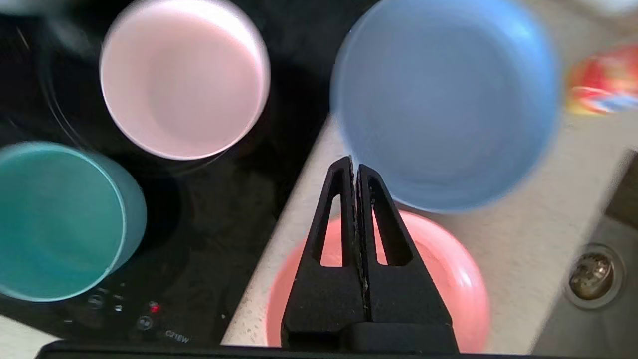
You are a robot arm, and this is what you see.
1. how far away is the pink plate located at (459,289) from the camera in this shot
[m] A rough figure will do.
0.31 m
2. how far away is the surface at (461,26) from the camera in this shot
[m] A rough figure will do.
0.31 m
3. how far away is the blue plate located at (443,99) from the camera in this shot
[m] A rough figure will do.
0.31 m
4. how far away is the surface at (524,156) from the camera in this shot
[m] A rough figure will do.
0.30 m
5. how far away is the surface at (157,79) from the camera in this shot
[m] A rough figure will do.
0.28 m
